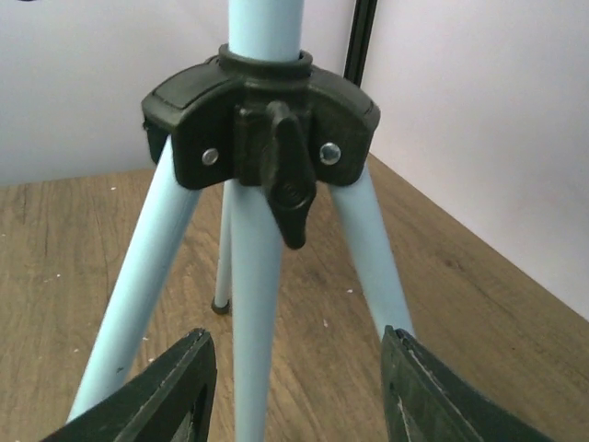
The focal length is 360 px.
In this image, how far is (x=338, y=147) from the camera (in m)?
0.097

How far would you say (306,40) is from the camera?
68.5 cm

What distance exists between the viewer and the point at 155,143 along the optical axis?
0.308ft

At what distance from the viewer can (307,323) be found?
393 mm

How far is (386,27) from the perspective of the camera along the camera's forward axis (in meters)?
0.657

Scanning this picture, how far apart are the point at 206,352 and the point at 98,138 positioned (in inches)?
25.86

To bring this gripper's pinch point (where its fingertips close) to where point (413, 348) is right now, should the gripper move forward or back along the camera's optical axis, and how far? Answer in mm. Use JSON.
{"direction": "back", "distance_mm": 17}

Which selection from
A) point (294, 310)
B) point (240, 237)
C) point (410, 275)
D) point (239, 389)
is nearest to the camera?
point (240, 237)

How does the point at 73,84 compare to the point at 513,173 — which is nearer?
the point at 513,173

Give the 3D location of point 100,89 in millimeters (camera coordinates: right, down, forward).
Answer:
(-318, -217, 589)

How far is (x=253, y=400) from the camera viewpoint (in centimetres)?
17.1

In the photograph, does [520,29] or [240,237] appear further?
[520,29]

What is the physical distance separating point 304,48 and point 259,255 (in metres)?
0.662

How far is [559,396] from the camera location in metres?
0.350

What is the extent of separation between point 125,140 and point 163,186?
63.5cm

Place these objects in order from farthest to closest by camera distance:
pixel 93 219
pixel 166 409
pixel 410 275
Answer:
pixel 93 219 → pixel 410 275 → pixel 166 409

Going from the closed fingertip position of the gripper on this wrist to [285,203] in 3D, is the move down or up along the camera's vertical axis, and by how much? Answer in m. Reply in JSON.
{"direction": "up", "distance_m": 0.038}

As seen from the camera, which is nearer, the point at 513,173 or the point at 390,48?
the point at 513,173

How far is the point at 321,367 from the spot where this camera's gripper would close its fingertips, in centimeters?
28.1

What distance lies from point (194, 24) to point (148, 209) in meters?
0.602

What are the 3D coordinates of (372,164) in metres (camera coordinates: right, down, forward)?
(0.159, -0.113, 0.719)

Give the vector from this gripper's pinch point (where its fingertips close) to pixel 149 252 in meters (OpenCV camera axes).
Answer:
(-0.041, -0.026, 0.004)

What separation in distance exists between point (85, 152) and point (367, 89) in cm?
55.5

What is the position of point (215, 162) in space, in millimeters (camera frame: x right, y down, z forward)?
(-20, -15, 93)

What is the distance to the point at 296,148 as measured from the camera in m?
0.081

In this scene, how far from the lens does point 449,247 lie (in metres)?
0.527

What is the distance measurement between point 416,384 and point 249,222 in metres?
0.072
